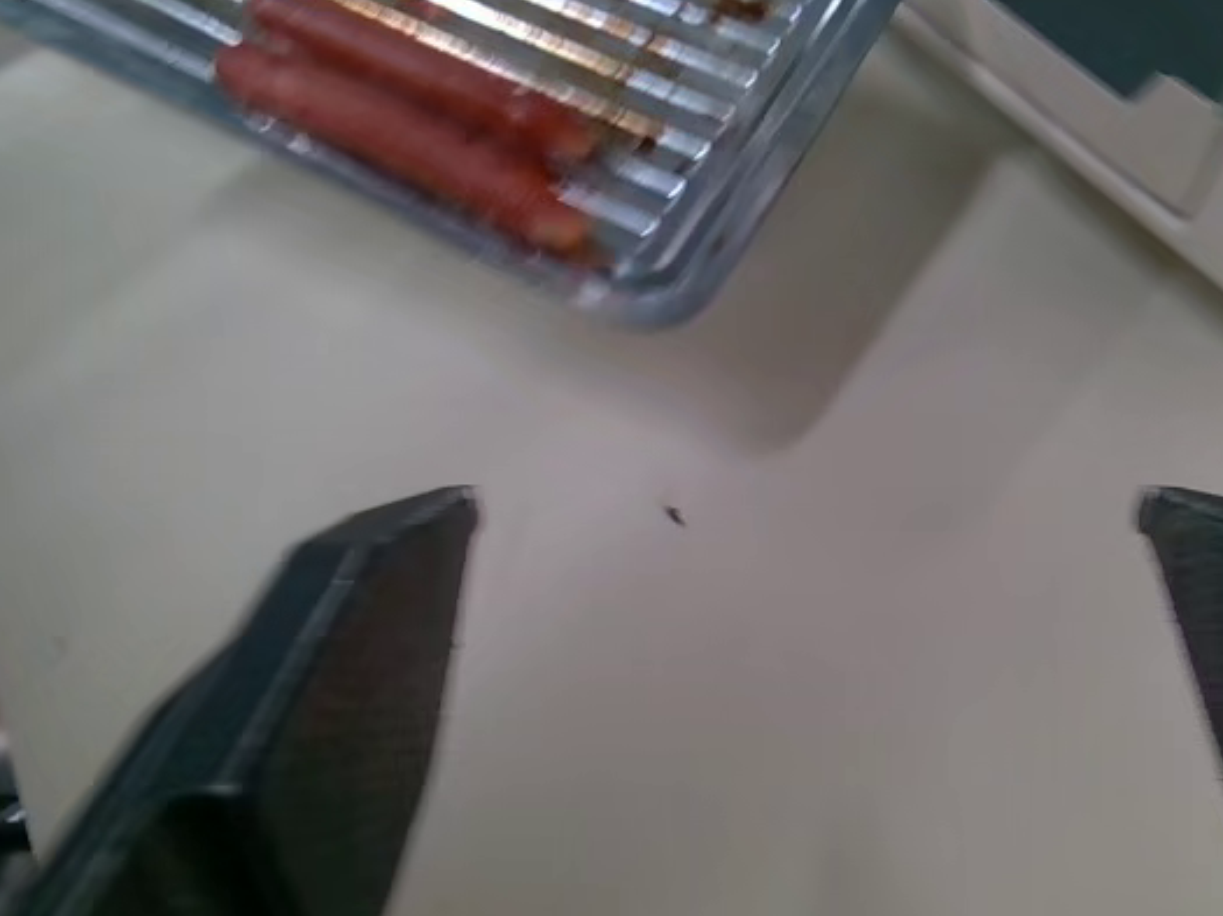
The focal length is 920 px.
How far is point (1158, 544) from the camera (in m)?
0.097
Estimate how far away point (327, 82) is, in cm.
25.2
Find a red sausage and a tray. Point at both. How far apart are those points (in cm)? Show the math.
Red sausage: at (341, 110), depth ≈ 24.8 cm
Tray: at (707, 24), depth ≈ 26.8 cm
Difference across the image ≈ 10.5 cm
Depth difference = 26.8 - 24.8 = 2.0 cm
Straight-line distance = √(difference across the image² + depth difference²) = √(10.5² + 2.0²) = 10.7 cm
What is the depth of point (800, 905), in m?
0.164
